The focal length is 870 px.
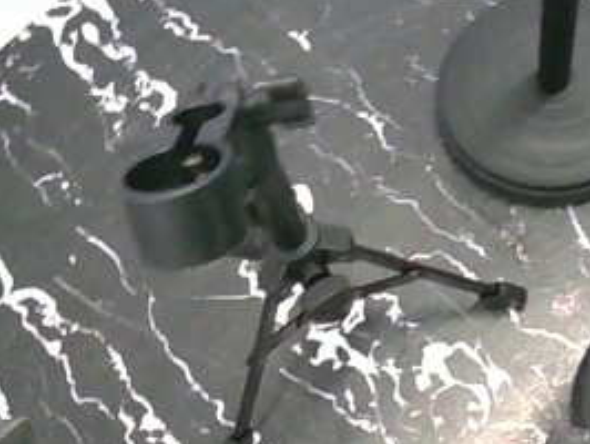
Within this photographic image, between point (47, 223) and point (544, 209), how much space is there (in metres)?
0.265

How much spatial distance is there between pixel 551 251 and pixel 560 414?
79 millimetres

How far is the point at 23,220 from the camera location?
49.0 centimetres

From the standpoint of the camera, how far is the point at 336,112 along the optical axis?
1.560 feet

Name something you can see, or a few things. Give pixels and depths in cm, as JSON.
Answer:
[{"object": "tripod stand", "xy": [271, 276], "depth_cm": 34.7}]

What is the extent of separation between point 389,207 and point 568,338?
0.363 ft

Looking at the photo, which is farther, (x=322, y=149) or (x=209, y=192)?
(x=322, y=149)

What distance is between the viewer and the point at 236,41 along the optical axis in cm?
50.6

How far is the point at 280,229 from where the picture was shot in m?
0.327

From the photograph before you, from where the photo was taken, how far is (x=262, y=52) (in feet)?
1.638

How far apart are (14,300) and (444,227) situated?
233 mm

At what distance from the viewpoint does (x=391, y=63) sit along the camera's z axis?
480 mm

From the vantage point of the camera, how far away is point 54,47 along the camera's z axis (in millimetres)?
530

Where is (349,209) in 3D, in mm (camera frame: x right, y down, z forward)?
(28, -5, 452)

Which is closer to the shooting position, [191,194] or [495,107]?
[191,194]

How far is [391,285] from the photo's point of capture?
39.9 cm

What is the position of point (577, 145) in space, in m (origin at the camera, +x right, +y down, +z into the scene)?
(0.135, -0.036, 0.422)

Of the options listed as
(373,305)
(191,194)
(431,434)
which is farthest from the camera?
(373,305)
